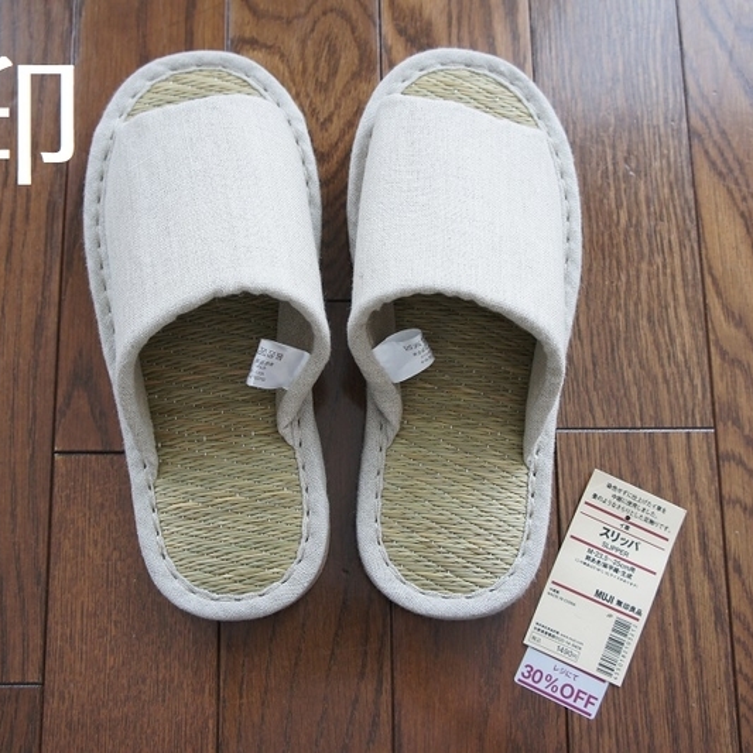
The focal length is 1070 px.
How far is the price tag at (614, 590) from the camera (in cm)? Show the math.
Opposite edges: (641, 488), (571, 666)
Actual size: about 8.5 cm
Size in the image = sqrt((641 - 571)^2 + (666 - 488)^2) = 191 px
Distance = focal length * actual size / size in the image = 1070 * 8.5 / 191 = 47.6 cm
